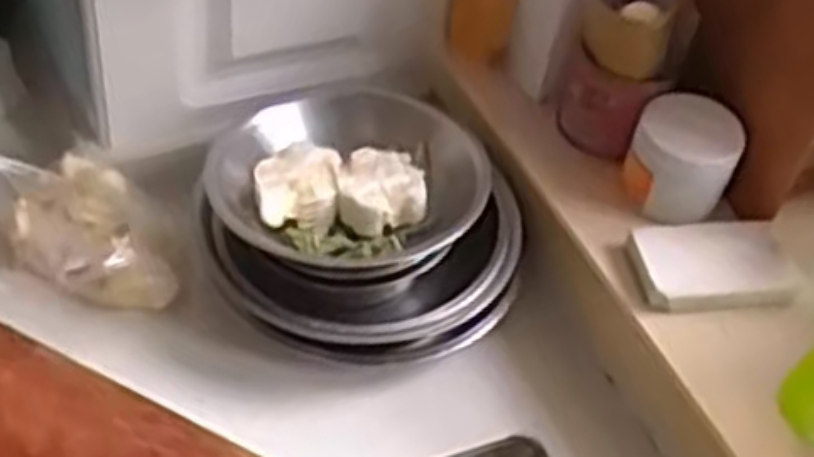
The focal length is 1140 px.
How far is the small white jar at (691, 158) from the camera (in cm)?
74.4
